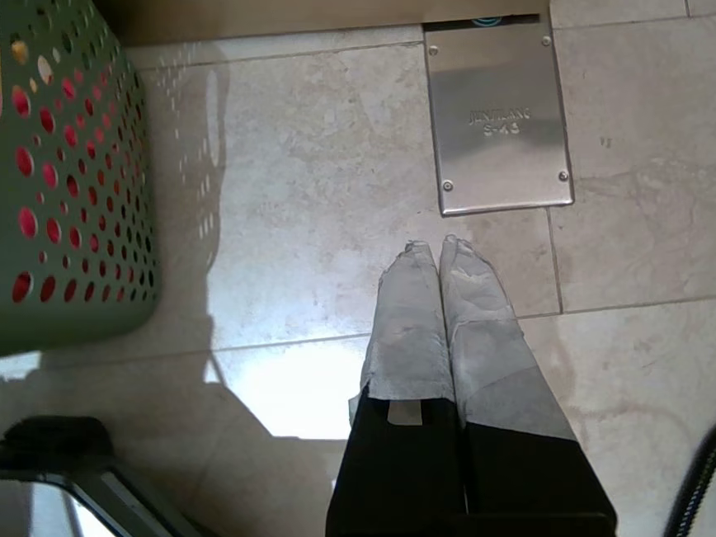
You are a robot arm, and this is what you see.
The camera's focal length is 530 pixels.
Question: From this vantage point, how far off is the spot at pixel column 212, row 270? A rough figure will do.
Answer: Roughly 0.64 meters.

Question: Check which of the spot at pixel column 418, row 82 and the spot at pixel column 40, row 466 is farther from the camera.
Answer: The spot at pixel column 418, row 82 is more distant.

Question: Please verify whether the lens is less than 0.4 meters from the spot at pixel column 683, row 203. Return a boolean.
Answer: False

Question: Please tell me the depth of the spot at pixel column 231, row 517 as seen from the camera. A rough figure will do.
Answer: The depth is 0.61 meters.

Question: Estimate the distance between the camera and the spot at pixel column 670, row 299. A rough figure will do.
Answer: The depth is 0.60 meters.

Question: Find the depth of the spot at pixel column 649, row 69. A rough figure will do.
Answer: Depth: 0.63 meters.

